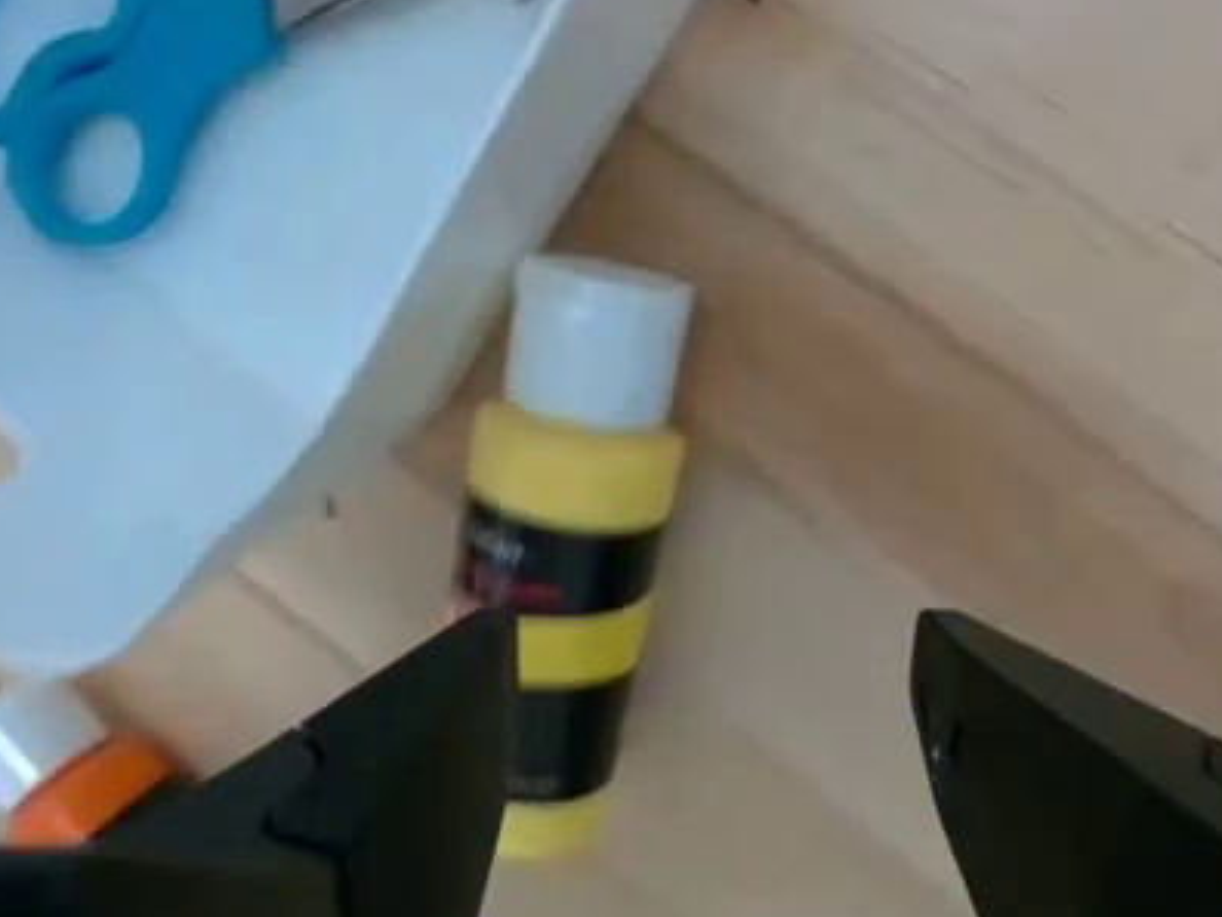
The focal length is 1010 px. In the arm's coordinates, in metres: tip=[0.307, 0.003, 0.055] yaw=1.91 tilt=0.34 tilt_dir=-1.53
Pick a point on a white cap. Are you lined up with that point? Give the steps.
White cap: at (600, 313)
Spot straight below the gripper: (811, 494)
Offset right in the image ≈ -0.027 m
Offset up in the image ≈ 0.032 m
Image right, in the arm's axes = (cos(yaw), sin(yaw)) = (cos(1.91), sin(1.91)) = (-0.333, 0.943)
Image up, in the arm's axes = (-sin(yaw), cos(yaw)) = (-0.943, -0.333)
Move = offset right · image right + offset up · image up = -0.027 · (-0.333, 0.943) + 0.032 · (-0.943, -0.333) = (-0.021, -0.036) m
Goal = tip + move = (0.307, 0.003) + (-0.021, -0.036) = (0.286, -0.033) m
Distance to move = √((-0.021)² + (-0.036)²) = 0.042 m
Lined up (within 0.02 m)? 0.042 ≥ 0.02, so no
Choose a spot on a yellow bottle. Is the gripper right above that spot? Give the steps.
Yellow bottle: at (578, 455)
Spot straight below the gripper: (811, 494)
Offset right in the image ≈ -0.030 m
Offset up in the image ≈ 0.012 m
Image right, in the arm's axes = (cos(yaw), sin(yaw)) = (cos(1.91), sin(1.91)) = (-0.333, 0.943)
Image up, in the arm's axes = (-sin(yaw), cos(yaw)) = (-0.943, -0.333)
Move = offset right · image right + offset up · image up = -0.030 · (-0.333, 0.943) + 0.012 · (-0.943, -0.333) = (-0.001, -0.032) m
Goal = tip + move = (0.307, 0.003) + (-0.001, -0.032) = (0.306, -0.029) m
Distance to move = √((-0.001)² + (-0.032)²) = 0.032 m
Lined up (within 0.02 m)? 0.032 ≥ 0.02, so no
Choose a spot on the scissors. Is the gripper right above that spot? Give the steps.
Scissors: at (146, 69)
Spot straight below the gripper: (811, 494)
Offset right in the image ≈ -0.115 m
Offset up in the image ≈ 0.070 m
Image right, in the arm's axes = (cos(yaw), sin(yaw)) = (cos(1.91), sin(1.91)) = (-0.333, 0.943)
Image up, in the arm's axes = (-sin(yaw), cos(yaw)) = (-0.943, -0.333)
Move = offset right · image right + offset up · image up = -0.115 · (-0.333, 0.943) + 0.070 · (-0.943, -0.333) = (-0.028, -0.132) m
Goal = tip + move = (0.307, 0.003) + (-0.028, -0.132) = (0.279, -0.129) m
Distance to move = √((-0.028)² + (-0.132)²) = 0.135 m
Lined up (within 0.02 m)? 0.135 ≥ 0.02, so no
